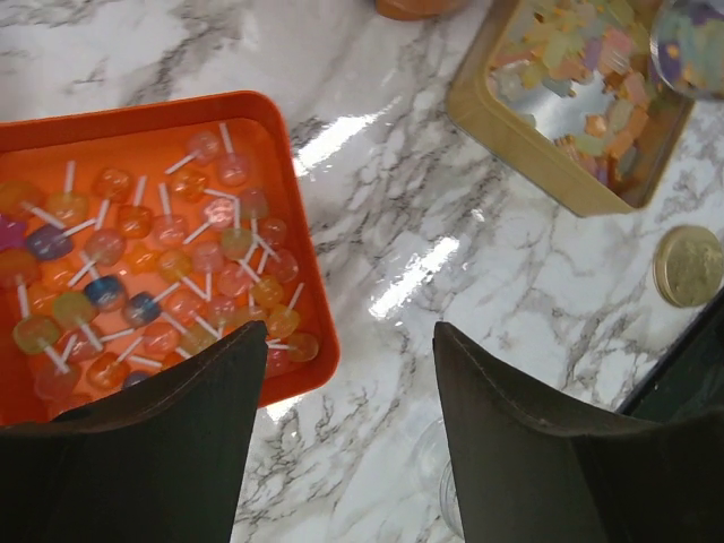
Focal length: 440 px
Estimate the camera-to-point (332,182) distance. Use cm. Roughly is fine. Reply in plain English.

It's about 33 centimeters away.

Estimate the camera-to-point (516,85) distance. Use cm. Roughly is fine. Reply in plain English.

It's about 37 centimeters away.

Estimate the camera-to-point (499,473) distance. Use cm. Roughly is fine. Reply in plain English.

It's about 8 centimeters away.

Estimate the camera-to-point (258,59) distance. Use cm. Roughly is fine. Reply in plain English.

It's about 31 centimeters away.

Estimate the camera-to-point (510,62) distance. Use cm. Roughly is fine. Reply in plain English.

It's about 36 centimeters away.

